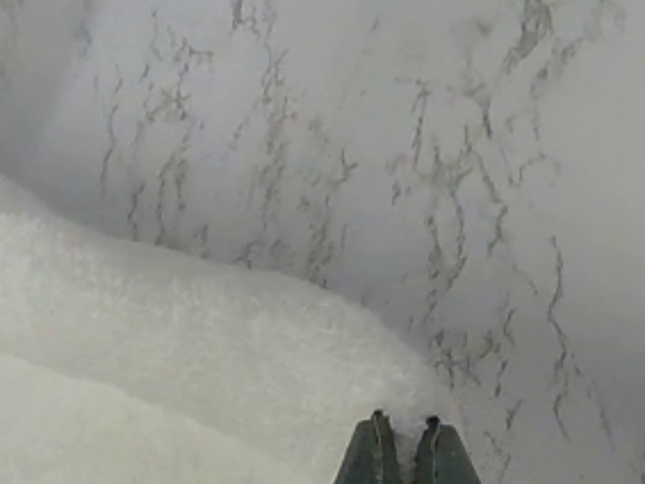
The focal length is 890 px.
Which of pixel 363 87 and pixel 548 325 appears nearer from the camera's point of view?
pixel 548 325

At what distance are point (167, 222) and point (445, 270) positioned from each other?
0.139 m

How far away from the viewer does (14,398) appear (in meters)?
0.410

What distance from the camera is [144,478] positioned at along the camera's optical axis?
0.355m

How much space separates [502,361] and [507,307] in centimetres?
1.9

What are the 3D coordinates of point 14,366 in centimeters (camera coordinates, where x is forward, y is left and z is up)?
(41.7, 13.8, -5.7)

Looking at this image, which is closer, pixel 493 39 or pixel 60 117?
pixel 493 39

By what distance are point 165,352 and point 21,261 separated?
0.066 metres

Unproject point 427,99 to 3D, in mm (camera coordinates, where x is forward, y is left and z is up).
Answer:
(353, -42, 55)

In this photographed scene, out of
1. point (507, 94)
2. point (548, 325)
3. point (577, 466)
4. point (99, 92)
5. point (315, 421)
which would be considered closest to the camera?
point (315, 421)

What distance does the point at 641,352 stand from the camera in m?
0.272

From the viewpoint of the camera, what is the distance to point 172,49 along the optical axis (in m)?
0.442

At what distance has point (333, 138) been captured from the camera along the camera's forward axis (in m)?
0.371

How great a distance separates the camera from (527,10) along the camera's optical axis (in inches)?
13.55

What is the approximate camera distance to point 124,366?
0.227 metres

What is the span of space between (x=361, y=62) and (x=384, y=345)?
8.97 inches

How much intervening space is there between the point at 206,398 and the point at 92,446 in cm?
18.9

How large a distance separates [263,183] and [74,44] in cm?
16.3

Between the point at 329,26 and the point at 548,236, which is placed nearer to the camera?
the point at 548,236

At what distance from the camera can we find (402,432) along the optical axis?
0.505ft

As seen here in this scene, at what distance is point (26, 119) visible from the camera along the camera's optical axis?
48.0cm

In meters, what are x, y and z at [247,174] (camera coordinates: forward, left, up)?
(0.387, 0.031, 0.028)

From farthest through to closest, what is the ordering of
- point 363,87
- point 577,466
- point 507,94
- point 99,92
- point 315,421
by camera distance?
point 99,92 > point 363,87 > point 507,94 > point 577,466 > point 315,421
